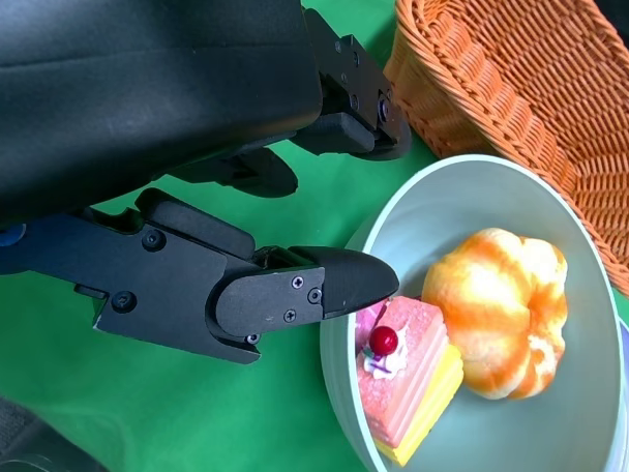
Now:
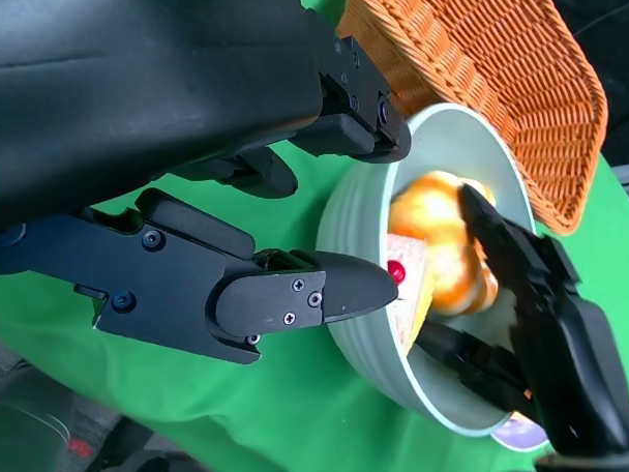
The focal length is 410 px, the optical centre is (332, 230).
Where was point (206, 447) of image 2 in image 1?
out of view
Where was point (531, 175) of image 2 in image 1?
[597, 229]
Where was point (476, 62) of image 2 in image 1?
[532, 104]
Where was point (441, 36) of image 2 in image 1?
[493, 78]
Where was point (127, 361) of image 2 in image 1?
[146, 444]
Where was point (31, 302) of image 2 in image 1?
[48, 379]
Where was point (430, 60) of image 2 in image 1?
[486, 111]
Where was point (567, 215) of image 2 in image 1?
out of view
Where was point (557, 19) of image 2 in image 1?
[626, 57]
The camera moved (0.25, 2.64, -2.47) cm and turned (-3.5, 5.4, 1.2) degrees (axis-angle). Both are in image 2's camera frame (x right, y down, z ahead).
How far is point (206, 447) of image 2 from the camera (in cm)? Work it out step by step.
In image 1: out of view, so can't triangulate
Depth ≈ 25.9 cm
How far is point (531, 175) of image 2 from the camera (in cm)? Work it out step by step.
In image 1: (597, 229)
Lens distortion: small
Without the rotation = (597, 229) rotated by (3.5, -5.4, -1.2) degrees = (545, 200)
Shift in y = 200 − 175 = 25 px
Pixels from centre = 200 − 230 = -30 px
Depth = (focal length × move down − pixels from centre × move ahead) / shift = (410 × 2.64 − (-30) × (-2.47)) / 25 = (1082.4 − 74.1) / 25 = 1008.3 / 25 = 40.3 cm
